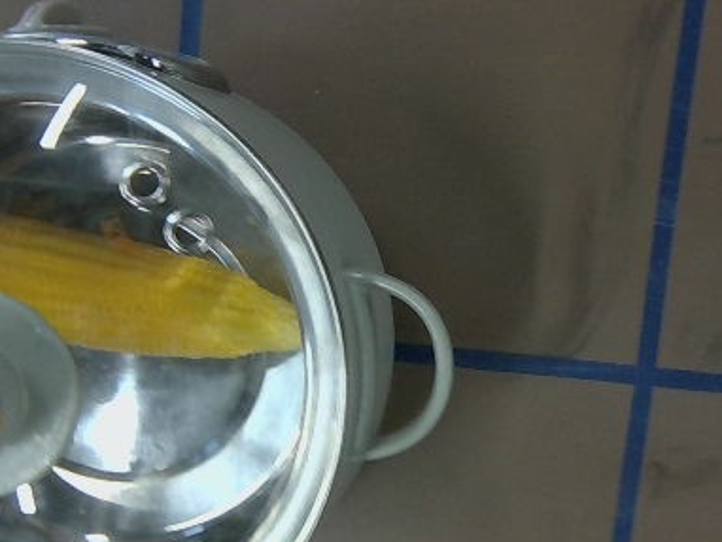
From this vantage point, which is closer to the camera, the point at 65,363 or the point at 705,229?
the point at 65,363

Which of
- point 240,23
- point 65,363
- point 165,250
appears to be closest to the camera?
point 65,363

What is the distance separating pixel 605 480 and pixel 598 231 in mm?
124

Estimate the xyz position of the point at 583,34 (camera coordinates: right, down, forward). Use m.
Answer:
(0.104, -0.111, 0.407)

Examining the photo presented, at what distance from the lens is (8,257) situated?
0.345 meters

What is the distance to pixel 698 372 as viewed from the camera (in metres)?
0.409

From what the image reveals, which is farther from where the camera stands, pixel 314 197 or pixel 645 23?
pixel 645 23

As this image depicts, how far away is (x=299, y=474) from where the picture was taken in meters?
0.313

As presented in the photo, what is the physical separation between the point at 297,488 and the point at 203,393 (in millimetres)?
55

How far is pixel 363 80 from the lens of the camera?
1.396ft

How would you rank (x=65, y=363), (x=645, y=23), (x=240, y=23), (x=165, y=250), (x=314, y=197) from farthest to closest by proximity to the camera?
(x=240, y=23), (x=645, y=23), (x=165, y=250), (x=314, y=197), (x=65, y=363)

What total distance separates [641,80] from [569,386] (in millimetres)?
151

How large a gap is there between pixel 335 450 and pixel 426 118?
185 millimetres

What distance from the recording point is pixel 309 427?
0.308m

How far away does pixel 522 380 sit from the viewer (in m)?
0.423

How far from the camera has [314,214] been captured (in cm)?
30.7

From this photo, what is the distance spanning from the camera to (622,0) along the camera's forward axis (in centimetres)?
40.3

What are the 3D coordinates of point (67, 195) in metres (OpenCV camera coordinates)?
(-0.108, -0.028, 0.342)

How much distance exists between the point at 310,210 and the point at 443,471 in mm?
184

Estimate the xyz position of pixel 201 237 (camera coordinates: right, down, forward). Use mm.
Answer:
(-59, -12, 335)

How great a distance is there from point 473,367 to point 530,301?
0.043 m

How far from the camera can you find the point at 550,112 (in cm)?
41.2

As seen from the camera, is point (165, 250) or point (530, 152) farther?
point (530, 152)
